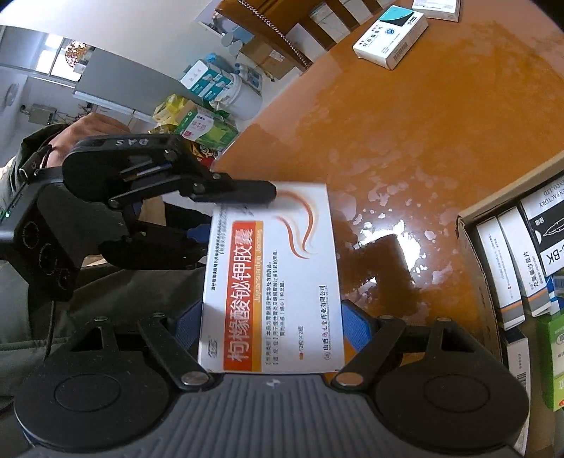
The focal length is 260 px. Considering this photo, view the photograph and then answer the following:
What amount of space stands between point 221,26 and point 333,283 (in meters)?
1.694

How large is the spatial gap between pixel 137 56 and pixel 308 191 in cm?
166.0

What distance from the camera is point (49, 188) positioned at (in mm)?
130

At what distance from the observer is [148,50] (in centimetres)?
113.1

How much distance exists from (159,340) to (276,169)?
0.348 meters

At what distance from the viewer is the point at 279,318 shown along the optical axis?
0.437ft

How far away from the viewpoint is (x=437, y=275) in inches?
9.04

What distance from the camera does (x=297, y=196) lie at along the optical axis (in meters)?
0.173

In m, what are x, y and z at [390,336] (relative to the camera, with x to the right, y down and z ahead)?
(0.039, 0.031, 0.077)

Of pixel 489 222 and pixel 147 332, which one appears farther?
pixel 489 222

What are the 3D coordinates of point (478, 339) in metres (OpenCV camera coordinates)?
(0.206, 0.098, 0.189)

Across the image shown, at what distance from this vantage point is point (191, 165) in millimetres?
150

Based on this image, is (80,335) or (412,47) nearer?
(80,335)

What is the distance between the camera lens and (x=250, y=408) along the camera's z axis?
4.8 centimetres

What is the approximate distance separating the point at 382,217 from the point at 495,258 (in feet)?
0.474

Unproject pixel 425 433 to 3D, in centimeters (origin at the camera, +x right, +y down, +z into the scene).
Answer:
(3.1, 3.8, 3.5)

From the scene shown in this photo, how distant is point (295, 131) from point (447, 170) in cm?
23.0

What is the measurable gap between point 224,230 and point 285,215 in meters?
0.040

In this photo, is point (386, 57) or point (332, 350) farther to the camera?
point (386, 57)

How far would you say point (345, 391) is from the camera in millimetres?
53

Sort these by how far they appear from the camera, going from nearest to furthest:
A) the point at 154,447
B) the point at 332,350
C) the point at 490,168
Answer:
the point at 154,447 < the point at 332,350 < the point at 490,168

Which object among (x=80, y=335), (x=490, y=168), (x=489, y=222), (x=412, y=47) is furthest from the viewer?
(x=412, y=47)

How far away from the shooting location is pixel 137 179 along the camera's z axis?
5.83 inches
